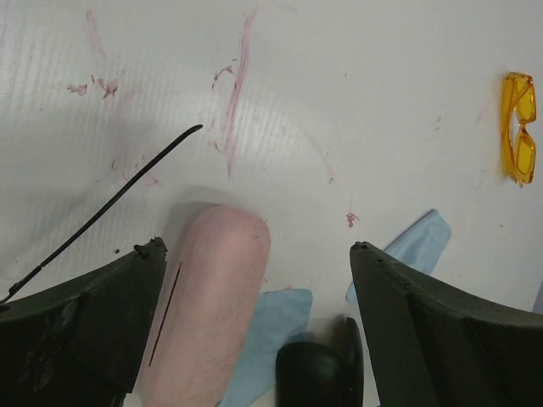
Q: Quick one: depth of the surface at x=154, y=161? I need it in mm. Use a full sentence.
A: The distance from the camera to the surface at x=154, y=161 is 190 mm.
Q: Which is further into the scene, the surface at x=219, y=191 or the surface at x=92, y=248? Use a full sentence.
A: Looking at the surface at x=219, y=191 and the surface at x=92, y=248, the one further back is the surface at x=219, y=191.
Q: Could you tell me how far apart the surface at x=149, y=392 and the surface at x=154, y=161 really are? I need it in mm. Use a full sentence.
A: Going straight from the surface at x=149, y=392 to the surface at x=154, y=161 covers 150 mm.
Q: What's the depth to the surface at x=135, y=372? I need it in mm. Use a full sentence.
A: Along the camera's viewing axis, the surface at x=135, y=372 is 116 mm out.
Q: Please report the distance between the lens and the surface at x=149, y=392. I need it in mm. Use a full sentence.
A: The z-distance from the camera to the surface at x=149, y=392 is 215 mm.
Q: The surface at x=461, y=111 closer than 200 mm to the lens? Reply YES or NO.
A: NO
